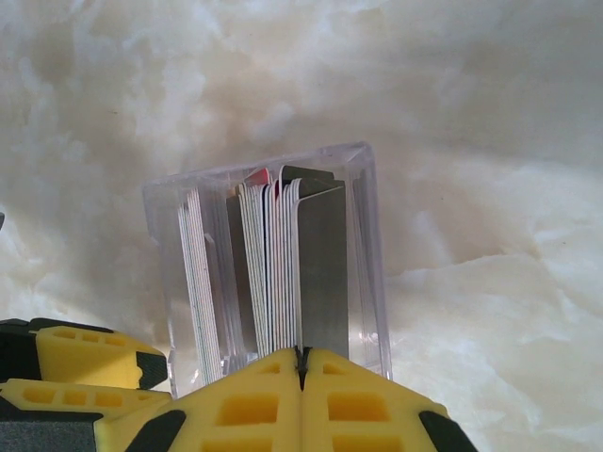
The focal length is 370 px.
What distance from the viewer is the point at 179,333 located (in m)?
0.215

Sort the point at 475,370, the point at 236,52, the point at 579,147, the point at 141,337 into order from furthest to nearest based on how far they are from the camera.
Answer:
the point at 141,337 → the point at 236,52 → the point at 475,370 → the point at 579,147

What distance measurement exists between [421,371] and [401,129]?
109 millimetres

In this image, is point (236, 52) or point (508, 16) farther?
point (236, 52)

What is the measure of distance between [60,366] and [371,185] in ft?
0.565

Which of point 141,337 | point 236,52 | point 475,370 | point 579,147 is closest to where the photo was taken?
point 579,147

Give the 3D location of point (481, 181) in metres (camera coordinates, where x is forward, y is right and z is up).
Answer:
(0.150, 0.073, 0.020)

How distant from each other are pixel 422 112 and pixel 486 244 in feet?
0.200

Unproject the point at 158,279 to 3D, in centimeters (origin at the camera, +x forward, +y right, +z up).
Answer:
(21.6, -8.3, -2.9)

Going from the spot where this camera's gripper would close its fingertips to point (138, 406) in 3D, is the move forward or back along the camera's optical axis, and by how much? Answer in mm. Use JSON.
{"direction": "forward", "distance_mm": 54}

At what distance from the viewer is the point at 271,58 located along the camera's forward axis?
0.575ft

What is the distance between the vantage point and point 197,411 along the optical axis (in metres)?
0.063

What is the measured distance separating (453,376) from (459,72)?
12.9cm

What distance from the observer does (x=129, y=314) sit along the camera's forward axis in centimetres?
22.8

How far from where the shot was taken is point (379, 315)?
172 millimetres

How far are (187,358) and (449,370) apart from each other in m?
0.143

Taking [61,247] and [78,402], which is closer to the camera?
[78,402]

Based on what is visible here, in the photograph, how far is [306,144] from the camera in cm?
17.4

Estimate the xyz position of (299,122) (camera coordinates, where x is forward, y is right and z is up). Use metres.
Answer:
(0.175, -0.001, 0.050)

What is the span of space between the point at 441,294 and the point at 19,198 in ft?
0.900

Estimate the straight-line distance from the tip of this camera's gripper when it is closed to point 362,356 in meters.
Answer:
0.091

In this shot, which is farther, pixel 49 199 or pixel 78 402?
pixel 49 199

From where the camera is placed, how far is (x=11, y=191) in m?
0.253

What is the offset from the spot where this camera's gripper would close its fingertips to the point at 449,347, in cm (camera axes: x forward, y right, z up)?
(6.9, 6.5, -1.7)

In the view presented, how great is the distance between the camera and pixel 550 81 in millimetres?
138

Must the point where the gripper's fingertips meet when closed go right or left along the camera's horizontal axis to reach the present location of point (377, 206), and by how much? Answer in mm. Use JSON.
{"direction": "right", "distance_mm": 33}

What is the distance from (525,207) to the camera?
0.146 metres
